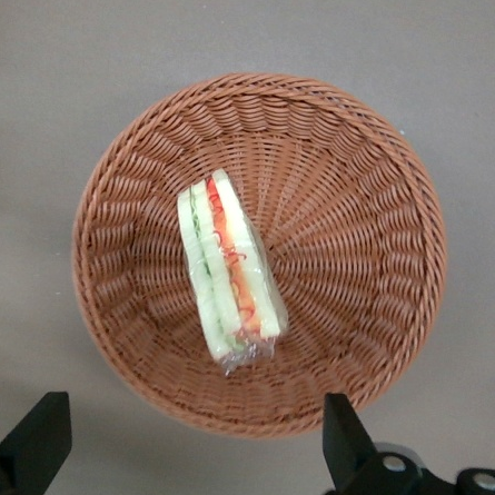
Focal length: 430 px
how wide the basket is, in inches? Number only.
11.4
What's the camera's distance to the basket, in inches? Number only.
14.7
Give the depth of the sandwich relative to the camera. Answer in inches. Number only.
11.6
